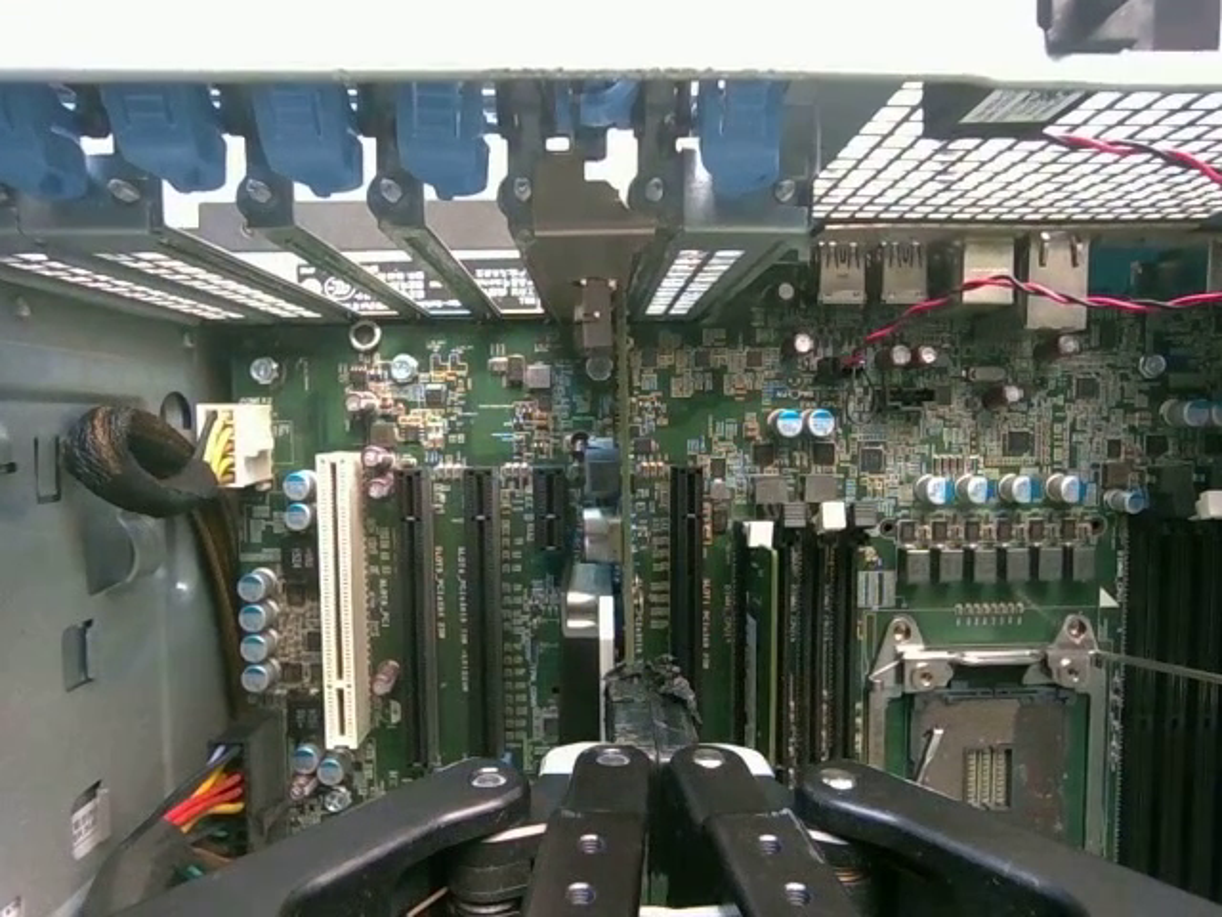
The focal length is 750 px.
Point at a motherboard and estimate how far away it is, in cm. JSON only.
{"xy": [863, 539], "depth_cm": 22.0}
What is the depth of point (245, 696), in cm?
22.5
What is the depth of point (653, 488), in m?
0.228
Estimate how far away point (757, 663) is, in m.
0.220
